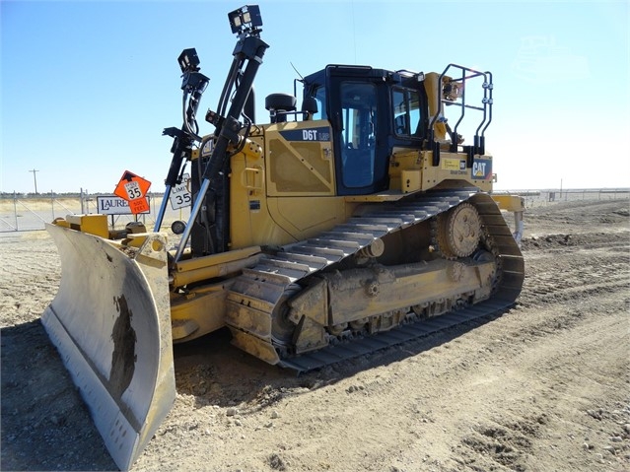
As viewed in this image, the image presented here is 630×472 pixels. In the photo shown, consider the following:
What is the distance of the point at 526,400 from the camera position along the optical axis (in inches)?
150

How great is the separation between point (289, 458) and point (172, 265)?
7.91 feet

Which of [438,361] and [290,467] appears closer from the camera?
[290,467]

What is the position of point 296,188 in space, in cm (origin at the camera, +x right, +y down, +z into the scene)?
(-23, -58, 552)

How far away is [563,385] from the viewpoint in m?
4.10

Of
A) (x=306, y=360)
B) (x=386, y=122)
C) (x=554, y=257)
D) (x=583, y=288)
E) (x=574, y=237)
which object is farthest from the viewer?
(x=574, y=237)

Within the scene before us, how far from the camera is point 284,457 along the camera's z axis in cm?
292

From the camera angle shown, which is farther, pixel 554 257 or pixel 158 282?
pixel 554 257

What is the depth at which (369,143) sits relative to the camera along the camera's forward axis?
605 centimetres

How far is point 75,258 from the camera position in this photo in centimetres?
506

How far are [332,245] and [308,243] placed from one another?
0.42 m

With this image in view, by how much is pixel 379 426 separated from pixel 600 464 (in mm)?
1439

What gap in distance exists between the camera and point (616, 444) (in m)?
3.15

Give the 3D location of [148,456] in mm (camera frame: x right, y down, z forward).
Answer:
(-1064, 1410, 2896)

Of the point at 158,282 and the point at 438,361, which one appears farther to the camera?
the point at 438,361

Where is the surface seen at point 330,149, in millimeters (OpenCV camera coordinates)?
(198, -1086, 5680)

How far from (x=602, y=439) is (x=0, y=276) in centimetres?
988

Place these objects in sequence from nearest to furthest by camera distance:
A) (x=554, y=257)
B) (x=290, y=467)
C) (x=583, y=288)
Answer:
1. (x=290, y=467)
2. (x=583, y=288)
3. (x=554, y=257)

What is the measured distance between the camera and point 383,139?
6137 mm

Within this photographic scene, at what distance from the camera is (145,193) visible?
31.7 ft

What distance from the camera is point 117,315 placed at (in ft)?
12.4

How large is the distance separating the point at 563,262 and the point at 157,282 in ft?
31.6

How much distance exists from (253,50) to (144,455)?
13.0ft
